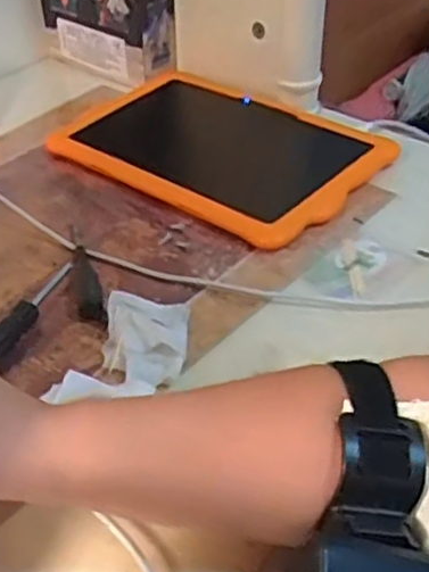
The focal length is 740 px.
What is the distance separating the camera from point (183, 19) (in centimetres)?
76.3

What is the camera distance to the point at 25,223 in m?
0.59

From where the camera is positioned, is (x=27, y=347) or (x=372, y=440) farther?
(x=27, y=347)

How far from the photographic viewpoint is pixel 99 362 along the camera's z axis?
47.4 centimetres

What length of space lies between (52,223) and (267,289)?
194 mm

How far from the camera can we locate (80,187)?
0.64m

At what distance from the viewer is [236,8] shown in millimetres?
723

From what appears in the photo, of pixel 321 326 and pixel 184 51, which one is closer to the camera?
pixel 321 326

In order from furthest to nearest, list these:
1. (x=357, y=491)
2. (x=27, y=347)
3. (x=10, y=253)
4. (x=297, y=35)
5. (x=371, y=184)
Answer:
(x=297, y=35) → (x=371, y=184) → (x=10, y=253) → (x=27, y=347) → (x=357, y=491)

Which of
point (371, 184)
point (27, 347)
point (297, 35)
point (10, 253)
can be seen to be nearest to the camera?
point (27, 347)

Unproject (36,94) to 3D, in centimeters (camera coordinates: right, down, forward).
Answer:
(-19.9, -21.2, 83.9)

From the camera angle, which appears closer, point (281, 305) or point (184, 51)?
point (281, 305)

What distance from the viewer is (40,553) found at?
0.37 metres

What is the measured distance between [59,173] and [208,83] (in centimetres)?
20.9

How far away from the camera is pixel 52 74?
834 mm

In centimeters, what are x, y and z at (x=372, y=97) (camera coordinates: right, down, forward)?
(27.0, -32.3, 135.2)

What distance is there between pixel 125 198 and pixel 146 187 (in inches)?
0.77

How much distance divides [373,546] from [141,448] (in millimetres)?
104

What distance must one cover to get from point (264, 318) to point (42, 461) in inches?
9.81

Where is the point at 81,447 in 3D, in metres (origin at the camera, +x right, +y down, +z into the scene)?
(-0.053, 0.065, 0.292)

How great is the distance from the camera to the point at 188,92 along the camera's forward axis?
75.9 cm

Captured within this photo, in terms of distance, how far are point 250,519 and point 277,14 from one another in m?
0.50

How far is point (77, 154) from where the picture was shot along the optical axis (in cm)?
66.4
